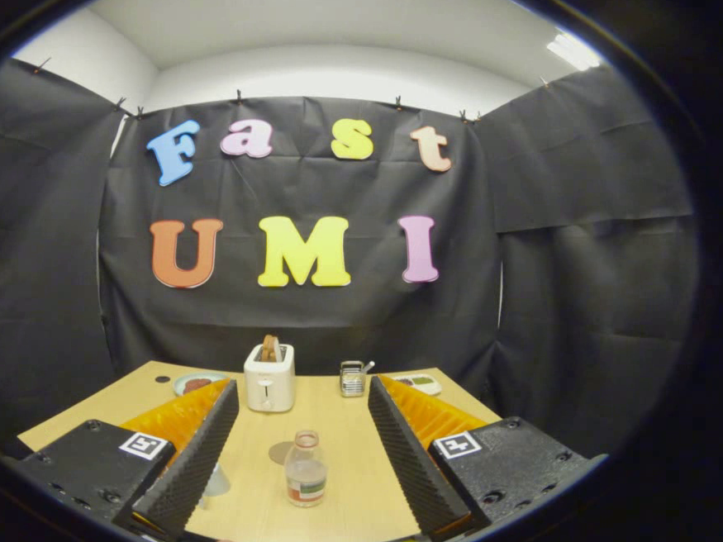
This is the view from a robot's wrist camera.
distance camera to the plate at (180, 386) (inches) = 23.3
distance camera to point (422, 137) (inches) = 44.3
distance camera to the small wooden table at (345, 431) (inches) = 19.6
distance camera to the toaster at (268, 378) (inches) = 22.0
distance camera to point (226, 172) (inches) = 36.3
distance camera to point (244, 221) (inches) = 36.4
